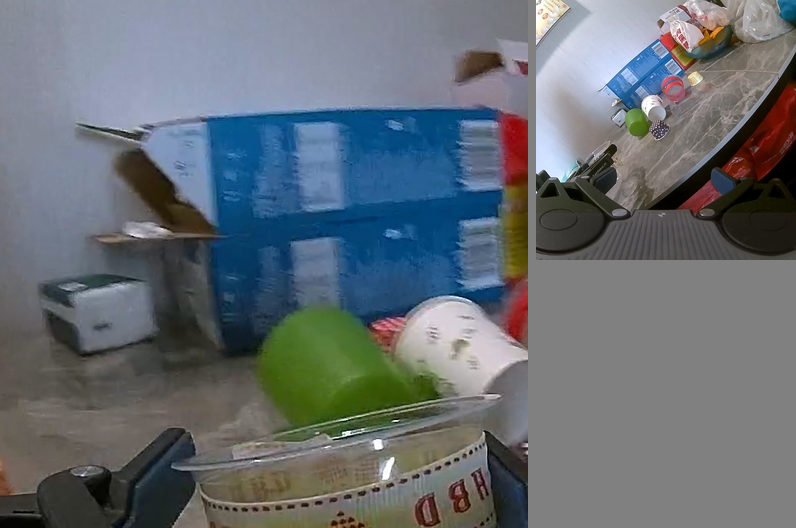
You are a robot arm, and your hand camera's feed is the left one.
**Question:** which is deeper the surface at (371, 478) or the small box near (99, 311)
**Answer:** small box near (99, 311)

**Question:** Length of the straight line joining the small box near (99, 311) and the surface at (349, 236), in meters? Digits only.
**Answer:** 0.255

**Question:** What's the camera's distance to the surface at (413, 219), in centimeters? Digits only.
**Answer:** 57.7

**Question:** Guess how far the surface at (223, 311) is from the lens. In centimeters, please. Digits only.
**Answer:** 53.4

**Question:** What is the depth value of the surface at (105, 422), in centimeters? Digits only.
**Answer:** 41.2

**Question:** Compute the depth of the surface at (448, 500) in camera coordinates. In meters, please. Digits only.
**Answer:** 0.110

